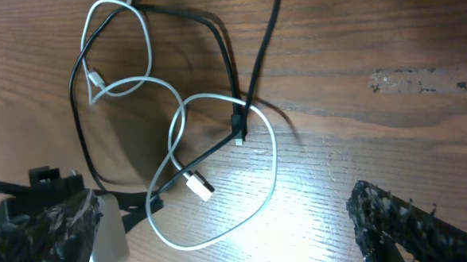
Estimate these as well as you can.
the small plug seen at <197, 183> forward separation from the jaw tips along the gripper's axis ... 12.9 centimetres
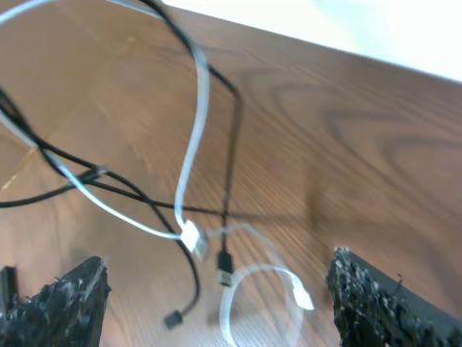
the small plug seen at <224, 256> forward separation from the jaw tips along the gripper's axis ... 26.6 centimetres
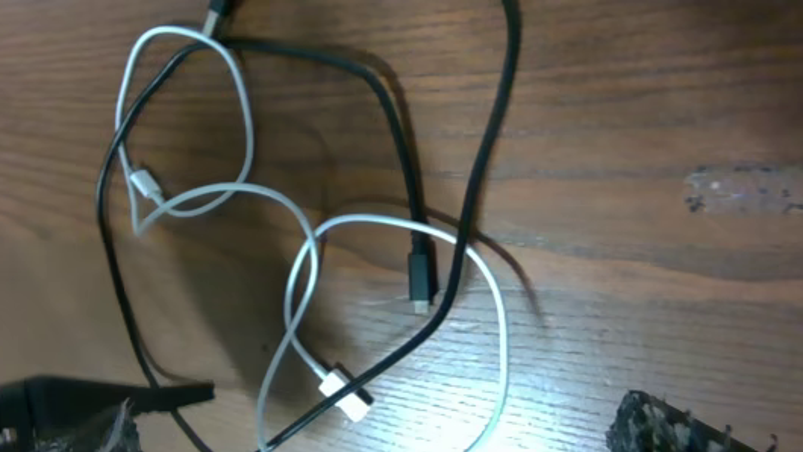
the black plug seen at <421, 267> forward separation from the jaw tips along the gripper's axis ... 12.5 centimetres
